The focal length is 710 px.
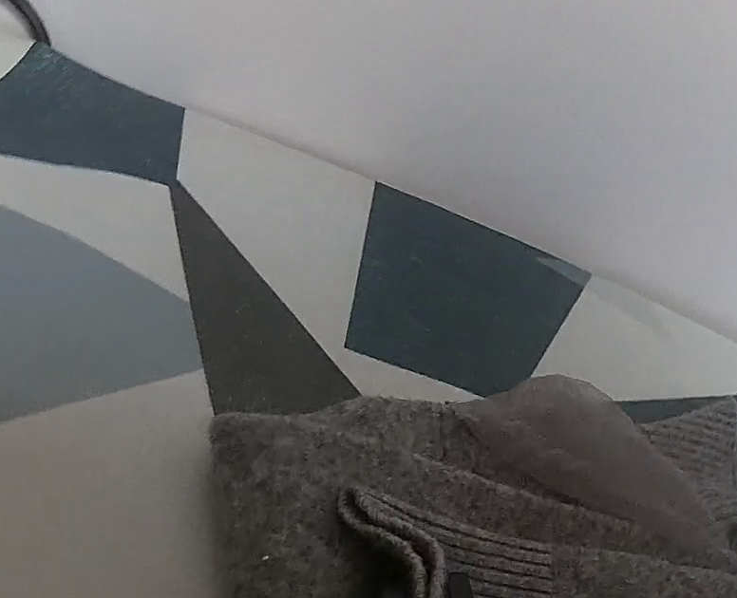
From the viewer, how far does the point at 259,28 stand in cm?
29.7

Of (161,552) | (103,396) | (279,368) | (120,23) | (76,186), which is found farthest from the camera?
(120,23)

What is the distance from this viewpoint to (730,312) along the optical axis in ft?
1.133

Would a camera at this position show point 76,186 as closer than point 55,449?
No

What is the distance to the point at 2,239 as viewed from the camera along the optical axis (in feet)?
0.724

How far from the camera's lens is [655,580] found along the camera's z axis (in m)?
0.162

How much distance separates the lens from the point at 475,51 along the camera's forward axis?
0.292m

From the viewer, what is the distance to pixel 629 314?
318mm

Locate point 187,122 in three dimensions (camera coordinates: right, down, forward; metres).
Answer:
(-0.082, -0.081, 0.307)

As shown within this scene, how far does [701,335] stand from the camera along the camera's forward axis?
13.04 inches

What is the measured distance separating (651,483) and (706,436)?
6.2cm

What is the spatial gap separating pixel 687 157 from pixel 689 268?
6.2 cm

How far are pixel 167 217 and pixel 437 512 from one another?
0.151m

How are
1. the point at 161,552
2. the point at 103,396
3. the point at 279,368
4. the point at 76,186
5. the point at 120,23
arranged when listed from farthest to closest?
the point at 120,23, the point at 76,186, the point at 279,368, the point at 103,396, the point at 161,552

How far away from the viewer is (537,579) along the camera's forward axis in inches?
6.19

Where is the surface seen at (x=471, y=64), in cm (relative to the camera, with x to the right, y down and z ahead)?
(4.3, -10.4, 29.6)

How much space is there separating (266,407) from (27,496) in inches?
2.92

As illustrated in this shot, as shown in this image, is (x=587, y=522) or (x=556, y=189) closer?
(x=587, y=522)

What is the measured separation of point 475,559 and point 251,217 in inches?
6.36

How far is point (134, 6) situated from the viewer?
0.294 meters

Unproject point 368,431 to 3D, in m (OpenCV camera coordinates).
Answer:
(0.000, 0.034, 0.181)
